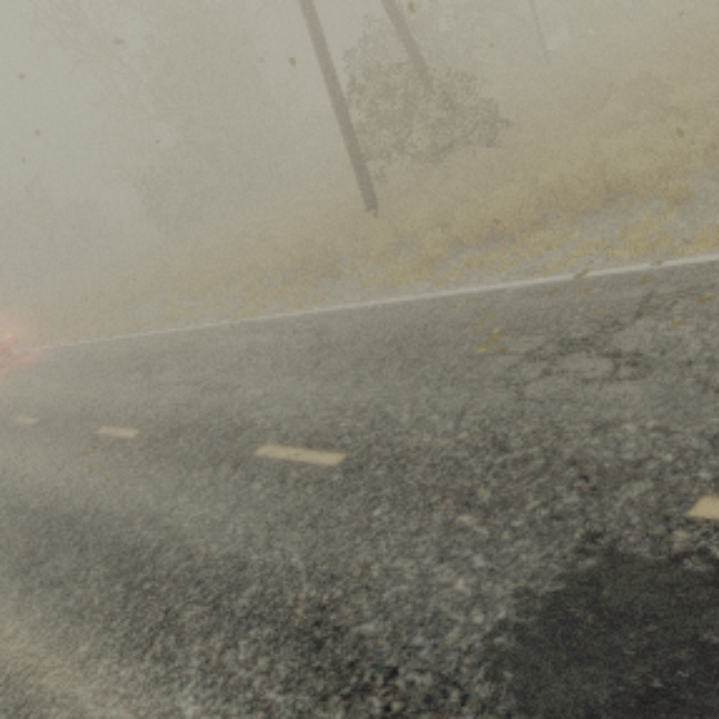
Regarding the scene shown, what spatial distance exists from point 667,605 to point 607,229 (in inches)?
293

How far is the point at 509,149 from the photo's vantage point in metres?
17.3

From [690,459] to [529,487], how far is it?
1.04 metres

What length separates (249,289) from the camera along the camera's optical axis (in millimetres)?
18149

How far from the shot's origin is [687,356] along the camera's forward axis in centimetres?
620

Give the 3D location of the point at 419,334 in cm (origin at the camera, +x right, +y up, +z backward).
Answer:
(70, 23, -963)

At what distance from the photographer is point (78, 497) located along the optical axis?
1001 centimetres

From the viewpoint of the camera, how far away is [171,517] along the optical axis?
800cm

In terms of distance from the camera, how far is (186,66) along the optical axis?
103 feet

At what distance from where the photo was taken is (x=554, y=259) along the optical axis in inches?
415

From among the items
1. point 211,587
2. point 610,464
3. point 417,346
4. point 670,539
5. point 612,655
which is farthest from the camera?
point 417,346

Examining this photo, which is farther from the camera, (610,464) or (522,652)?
(610,464)

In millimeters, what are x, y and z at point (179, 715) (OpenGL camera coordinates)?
(-1209, -2375, -5000)

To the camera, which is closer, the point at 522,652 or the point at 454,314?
the point at 522,652

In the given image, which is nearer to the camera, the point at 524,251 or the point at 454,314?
the point at 454,314

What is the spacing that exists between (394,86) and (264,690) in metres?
17.2

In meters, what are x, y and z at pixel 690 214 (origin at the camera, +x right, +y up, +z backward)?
(3.78, 1.57, -9.75)

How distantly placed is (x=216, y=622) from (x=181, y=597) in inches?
28.7

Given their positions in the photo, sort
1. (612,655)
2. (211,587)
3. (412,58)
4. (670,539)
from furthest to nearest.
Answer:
(412,58) → (211,587) → (670,539) → (612,655)

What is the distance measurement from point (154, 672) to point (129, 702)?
0.28 m

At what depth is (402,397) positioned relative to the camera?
8.04 metres

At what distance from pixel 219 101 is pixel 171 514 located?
2504 cm
